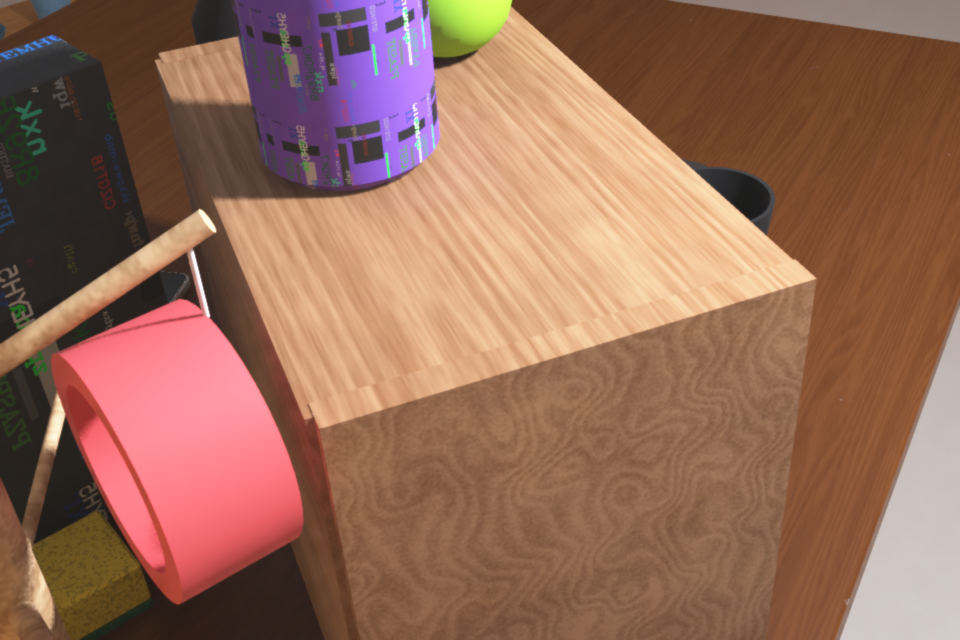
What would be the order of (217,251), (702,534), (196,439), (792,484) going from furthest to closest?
1. (792,484)
2. (217,251)
3. (702,534)
4. (196,439)

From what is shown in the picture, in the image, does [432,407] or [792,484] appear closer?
[432,407]

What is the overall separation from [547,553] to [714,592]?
0.11m

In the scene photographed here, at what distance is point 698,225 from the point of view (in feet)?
1.65

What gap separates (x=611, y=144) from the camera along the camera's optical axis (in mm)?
564

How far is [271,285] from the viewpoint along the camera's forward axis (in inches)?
19.18

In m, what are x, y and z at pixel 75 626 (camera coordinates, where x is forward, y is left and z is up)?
(0.640, 0.220, -0.167)

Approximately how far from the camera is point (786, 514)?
2.292ft

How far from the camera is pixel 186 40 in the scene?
51.39 inches

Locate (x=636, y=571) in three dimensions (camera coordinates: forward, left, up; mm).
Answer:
(532, -71, -114)

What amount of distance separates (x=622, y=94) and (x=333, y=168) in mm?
660

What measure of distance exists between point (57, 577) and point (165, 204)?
17.85 inches

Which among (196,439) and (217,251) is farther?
(217,251)

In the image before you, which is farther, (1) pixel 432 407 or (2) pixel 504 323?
(2) pixel 504 323

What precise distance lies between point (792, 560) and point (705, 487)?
185mm

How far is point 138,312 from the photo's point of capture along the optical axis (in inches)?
26.72

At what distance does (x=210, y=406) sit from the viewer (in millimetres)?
392

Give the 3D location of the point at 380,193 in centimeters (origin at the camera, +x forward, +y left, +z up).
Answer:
(54.1, 4.6, 5.8)

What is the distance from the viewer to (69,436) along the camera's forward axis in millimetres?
681

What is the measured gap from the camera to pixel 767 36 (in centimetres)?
122.4

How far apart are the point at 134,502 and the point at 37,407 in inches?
9.03

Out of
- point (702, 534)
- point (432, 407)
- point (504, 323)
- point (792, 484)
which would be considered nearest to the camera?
point (432, 407)

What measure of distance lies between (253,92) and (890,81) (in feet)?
2.58
